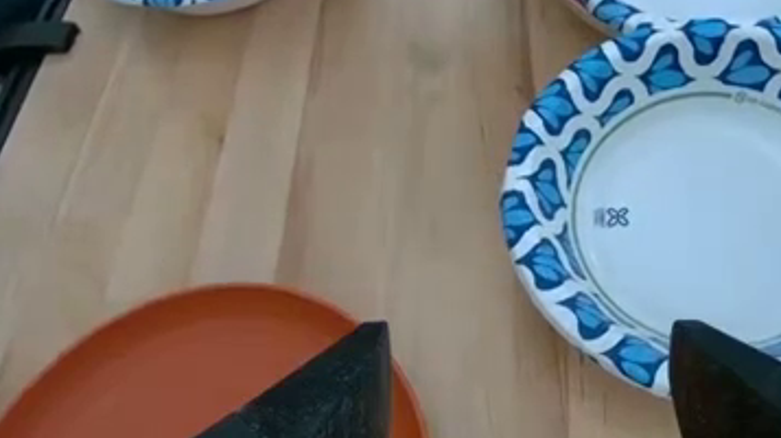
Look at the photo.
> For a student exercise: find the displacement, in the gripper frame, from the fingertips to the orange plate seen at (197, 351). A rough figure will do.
14 centimetres to the left; 11 centimetres down; 19 centimetres forward.
